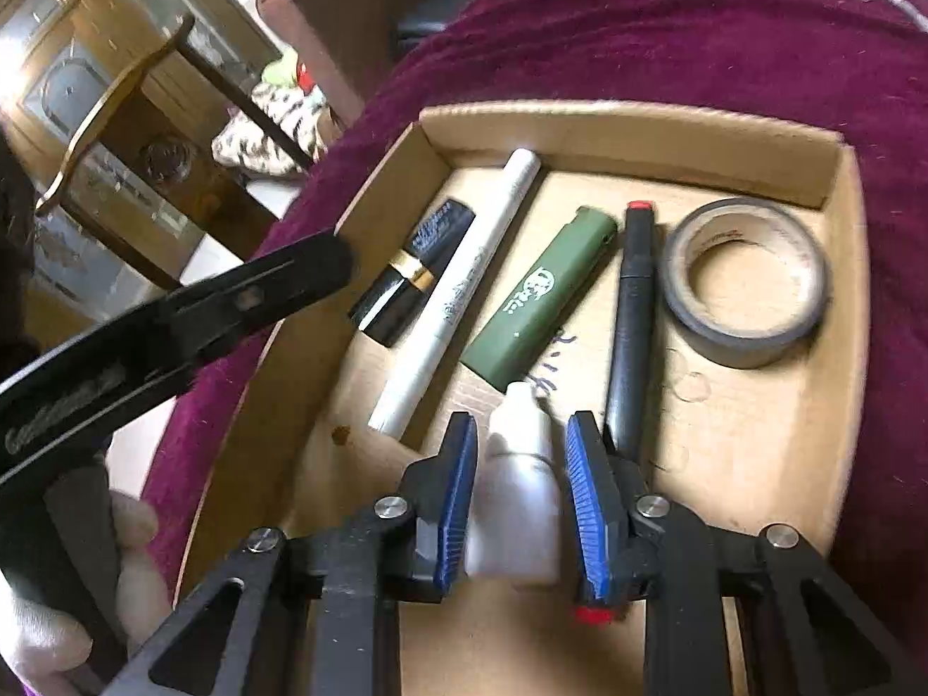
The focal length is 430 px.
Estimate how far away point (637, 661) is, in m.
0.10
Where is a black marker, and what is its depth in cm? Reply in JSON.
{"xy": [631, 322], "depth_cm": 13.7}
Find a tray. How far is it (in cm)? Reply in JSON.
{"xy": [632, 129], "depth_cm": 16.0}
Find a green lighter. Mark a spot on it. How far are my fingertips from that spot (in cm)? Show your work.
Where the fingertips would meet: pixel (523, 431), depth ≈ 12.9 cm
Green lighter: pixel (542, 301), depth ≈ 15.4 cm
Ahead = object depth − fingertip depth = 15.4 − 12.9 = 2.5 cm
Right of the fingertips ≈ 0.7 cm
Down from the fingertips ≈ -4.0 cm
Straight-line distance = √(ahead² + right² + down²) = √(2.5² + 0.7² + (-4.0)²) = 4.8 cm
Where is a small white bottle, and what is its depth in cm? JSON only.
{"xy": [516, 484], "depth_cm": 11.7}
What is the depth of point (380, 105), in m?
0.30
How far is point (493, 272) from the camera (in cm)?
18.5
